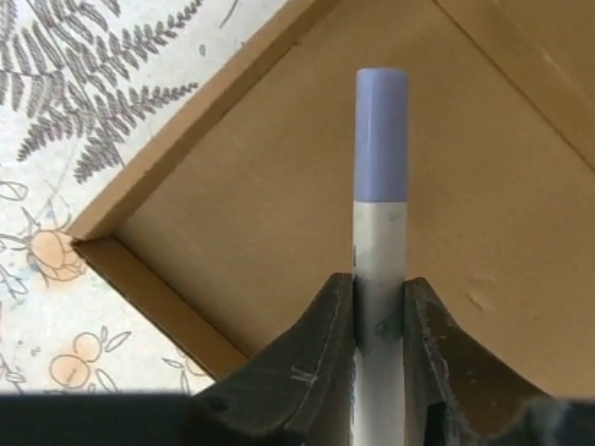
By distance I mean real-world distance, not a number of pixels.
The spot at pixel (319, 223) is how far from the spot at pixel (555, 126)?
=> 8.7cm
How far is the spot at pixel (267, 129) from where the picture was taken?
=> 20.8cm
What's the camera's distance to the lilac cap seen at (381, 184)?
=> 14.0cm
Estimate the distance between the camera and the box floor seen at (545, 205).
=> 20.7cm
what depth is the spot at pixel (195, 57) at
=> 20.7cm
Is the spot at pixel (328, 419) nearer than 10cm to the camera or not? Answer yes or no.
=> yes
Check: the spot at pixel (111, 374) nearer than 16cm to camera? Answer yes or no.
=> no
